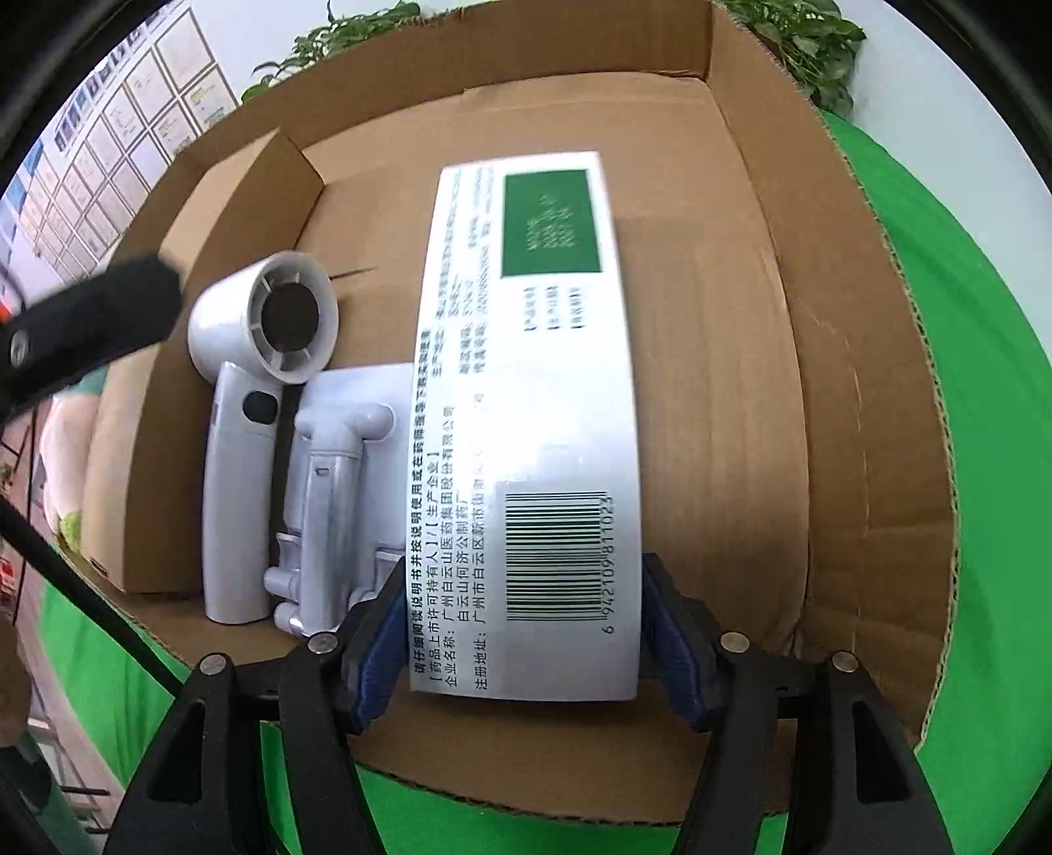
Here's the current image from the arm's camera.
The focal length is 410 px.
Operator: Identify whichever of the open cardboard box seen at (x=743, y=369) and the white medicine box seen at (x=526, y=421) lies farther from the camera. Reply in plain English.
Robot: Of the open cardboard box seen at (x=743, y=369) and the white medicine box seen at (x=526, y=421), the camera is farther from the open cardboard box.
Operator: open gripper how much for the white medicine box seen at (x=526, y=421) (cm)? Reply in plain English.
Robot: A gripper closing on the white medicine box seen at (x=526, y=421) needs an opening of about 5.9 centimetres.
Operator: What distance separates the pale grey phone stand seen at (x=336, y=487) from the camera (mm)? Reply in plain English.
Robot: The pale grey phone stand seen at (x=336, y=487) lies at roughly 130 millimetres from the camera.
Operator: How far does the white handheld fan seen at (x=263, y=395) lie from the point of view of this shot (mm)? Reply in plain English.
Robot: The camera sees the white handheld fan seen at (x=263, y=395) at a depth of 144 millimetres.
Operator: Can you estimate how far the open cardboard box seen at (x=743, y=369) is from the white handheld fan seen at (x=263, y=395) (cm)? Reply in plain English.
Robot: Taking depth into account, the white handheld fan seen at (x=263, y=395) and the open cardboard box seen at (x=743, y=369) are 18.8 centimetres apart.
